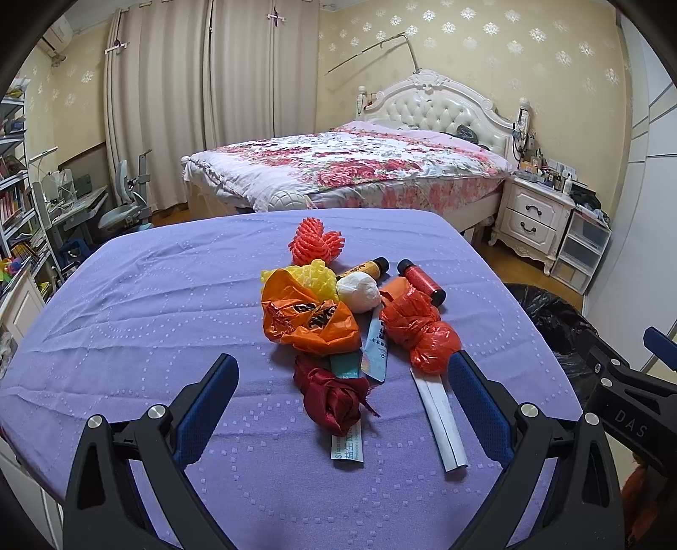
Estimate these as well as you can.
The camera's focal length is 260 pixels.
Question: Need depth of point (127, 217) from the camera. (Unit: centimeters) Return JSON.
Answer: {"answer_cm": 147.0}

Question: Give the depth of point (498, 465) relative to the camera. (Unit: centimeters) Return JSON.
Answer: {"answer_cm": 12.7}

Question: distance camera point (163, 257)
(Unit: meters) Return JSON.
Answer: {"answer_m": 0.347}

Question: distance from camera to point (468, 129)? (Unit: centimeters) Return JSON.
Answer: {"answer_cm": 169.4}

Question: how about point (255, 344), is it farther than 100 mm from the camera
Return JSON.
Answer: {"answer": true}

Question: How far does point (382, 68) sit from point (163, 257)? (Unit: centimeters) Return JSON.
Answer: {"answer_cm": 300.5}

